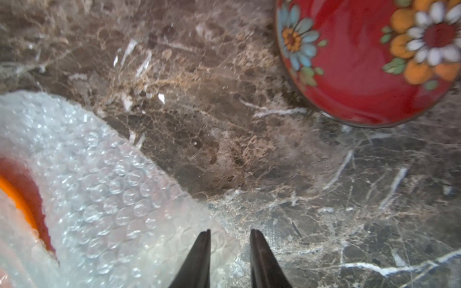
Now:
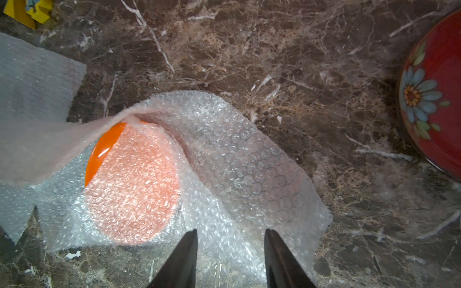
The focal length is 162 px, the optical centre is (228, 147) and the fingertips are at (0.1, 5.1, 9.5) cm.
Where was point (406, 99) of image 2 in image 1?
[286, 44]
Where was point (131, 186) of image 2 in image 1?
out of view
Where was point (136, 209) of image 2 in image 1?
out of view
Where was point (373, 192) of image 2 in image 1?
[279, 157]
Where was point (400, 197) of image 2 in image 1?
[303, 154]
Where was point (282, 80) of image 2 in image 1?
[152, 43]
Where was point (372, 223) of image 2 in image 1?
[284, 190]
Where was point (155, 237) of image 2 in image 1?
out of view
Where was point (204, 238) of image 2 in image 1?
out of view
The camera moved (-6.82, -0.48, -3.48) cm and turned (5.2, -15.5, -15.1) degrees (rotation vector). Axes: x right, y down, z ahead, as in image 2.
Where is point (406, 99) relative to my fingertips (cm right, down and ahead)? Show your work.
In image 1: (286, 44)
Lens distortion: small
Without the rotation = (286, 44) rotated by (-5.2, 15.5, 15.1) degrees = (365, 75)
Disparity in x = 365 − 406 = -41 px
Pixels from centre = 365 − 228 = 137 px
Depth = (focal length × move right − pixels from centre × move ahead) ÷ disparity = (162 × (-6.82) − 137 × (-3.48)) ÷ (-41) = (-1104.84 − (-476.76)) ÷ (-41) = -628.08 ÷ (-41) = 15.3 cm
Right of the camera ≈ 16.9 cm
Down from the camera ≈ -4.2 cm
From the fingertips = (right, down, depth) − fingertips = (16.9, -4.2, 15.3) − (0.1, 5.1, 9.5) = (16.8, -9.3, 5.8) cm
Between the fingers? no
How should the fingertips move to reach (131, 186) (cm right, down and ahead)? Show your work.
In image 1: out of view, so can't triangulate
Estimated depth ≈ 20.1 cm
Right of the camera ≈ -12.0 cm
Down from the camera ≈ 4.5 cm
From the fingertips = (right, down, depth) − fingertips = (-12.0, 4.5, 20.1) − (0.1, 5.1, 9.5) = (-12.1, -0.6, 10.6) cm
Between the fingers? no
